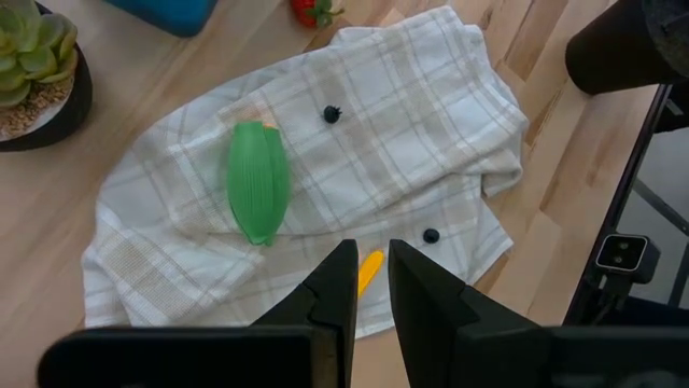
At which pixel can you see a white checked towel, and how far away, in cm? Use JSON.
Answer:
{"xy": [409, 119], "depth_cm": 33.7}

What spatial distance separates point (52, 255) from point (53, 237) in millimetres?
13

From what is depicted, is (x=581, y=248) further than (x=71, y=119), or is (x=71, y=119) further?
(x=581, y=248)

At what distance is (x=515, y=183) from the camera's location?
0.392 m

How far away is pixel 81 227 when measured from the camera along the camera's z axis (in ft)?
0.841

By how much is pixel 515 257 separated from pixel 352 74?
0.262 metres

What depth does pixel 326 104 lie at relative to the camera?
0.304 meters

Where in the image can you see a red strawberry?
[312, 11]

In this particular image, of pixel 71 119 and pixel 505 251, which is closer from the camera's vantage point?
pixel 71 119

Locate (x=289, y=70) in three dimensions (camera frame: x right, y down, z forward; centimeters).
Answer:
(-5.0, -11.0, 30.2)

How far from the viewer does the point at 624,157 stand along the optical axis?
44.9 centimetres

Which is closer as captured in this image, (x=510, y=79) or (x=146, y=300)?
(x=146, y=300)

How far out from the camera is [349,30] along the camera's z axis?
0.334 m

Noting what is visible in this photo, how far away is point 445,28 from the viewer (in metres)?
0.350

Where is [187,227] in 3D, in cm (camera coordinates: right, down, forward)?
(-11.9, 2.3, 26.0)

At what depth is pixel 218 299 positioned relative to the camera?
24.1 cm

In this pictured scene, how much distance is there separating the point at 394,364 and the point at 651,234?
1951 millimetres

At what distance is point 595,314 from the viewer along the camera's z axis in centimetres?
39.6

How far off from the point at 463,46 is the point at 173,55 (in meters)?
0.276
